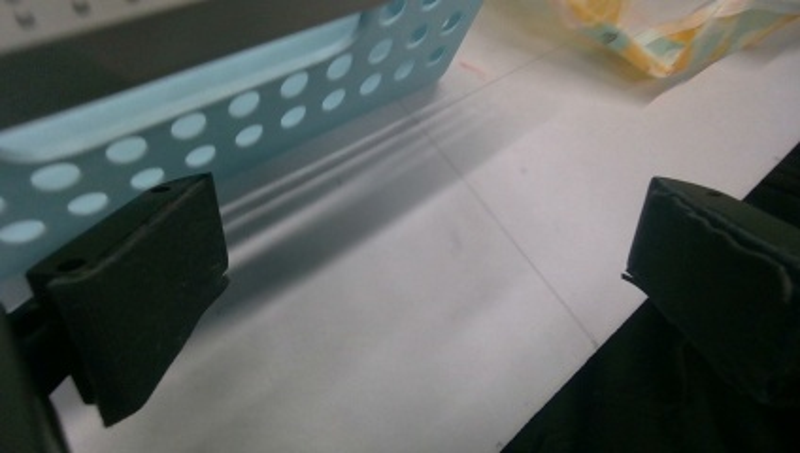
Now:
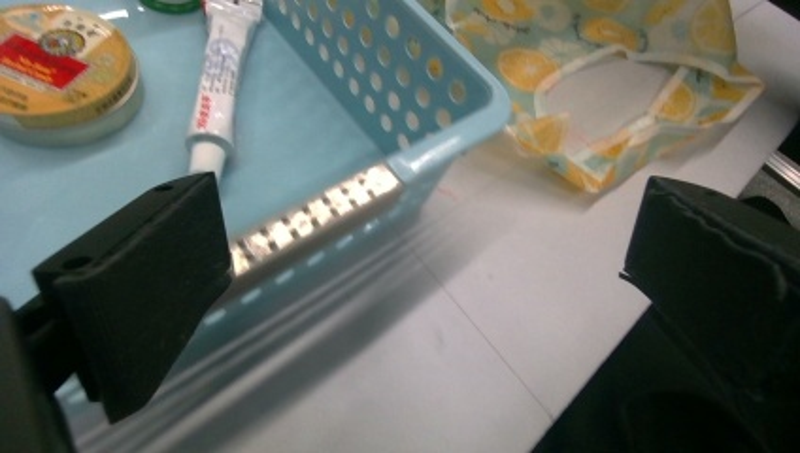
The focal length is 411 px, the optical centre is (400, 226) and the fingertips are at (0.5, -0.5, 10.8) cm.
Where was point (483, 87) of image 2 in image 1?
out of view
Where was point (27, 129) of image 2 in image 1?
out of view
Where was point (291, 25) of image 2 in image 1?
out of view
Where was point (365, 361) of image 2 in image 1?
[358, 260]
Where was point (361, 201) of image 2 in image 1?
out of view
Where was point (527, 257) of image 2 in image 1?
[571, 152]
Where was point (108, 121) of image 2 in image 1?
out of view
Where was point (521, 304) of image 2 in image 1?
[562, 206]
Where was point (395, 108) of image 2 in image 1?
out of view
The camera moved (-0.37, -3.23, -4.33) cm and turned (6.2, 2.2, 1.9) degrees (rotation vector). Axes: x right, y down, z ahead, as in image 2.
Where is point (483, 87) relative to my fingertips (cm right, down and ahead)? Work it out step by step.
Same point in image 1: out of view, so can't triangulate
Estimated depth ≈ 16.0 cm
Right of the camera = (x − centre x) × depth ÷ focal length = (483 − 400) × 16.0 ÷ 411 = 3.2 cm
Down from the camera = (y − centre y) × depth ÷ focal length = (87 − 226) × 16.0 ÷ 411 = -5.4 cm
Offset = (right, down, depth) − fingertips = (3.2, -5.4, 16.0) − (0.5, -0.5, 10.8) = (2.7, -4.9, 5.2) cm
Between the fingers? no
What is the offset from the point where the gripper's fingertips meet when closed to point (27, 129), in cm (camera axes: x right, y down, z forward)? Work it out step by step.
Same point in image 1: out of view, so can't triangulate
Estimated depth ≈ 17.6 cm
Right of the camera = (x − centre x) × depth ÷ focal length = (27 − 400) × 17.6 ÷ 411 = -16.0 cm
Down from the camera = (y − centre y) × depth ÷ focal length = (129 − 226) × 17.6 ÷ 411 = -4.2 cm
Offset = (right, down, depth) − fingertips = (-16.0, -4.2, 17.6) − (0.5, -0.5, 10.8) = (-16.5, -3.7, 6.8) cm
Between the fingers? no
